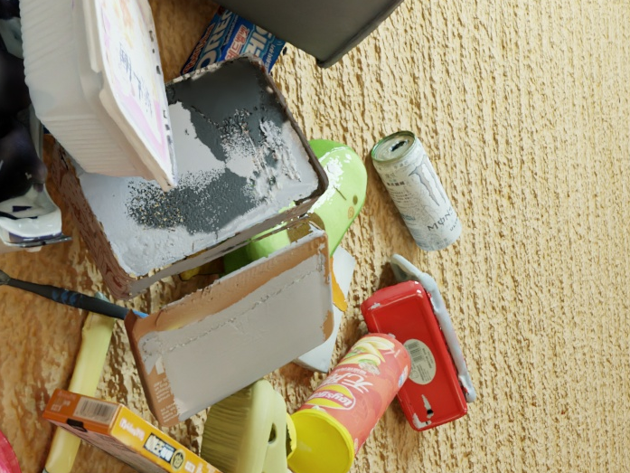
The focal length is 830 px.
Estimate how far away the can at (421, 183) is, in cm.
97.5
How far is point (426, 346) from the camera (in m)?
0.940
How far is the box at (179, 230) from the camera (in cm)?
64.6
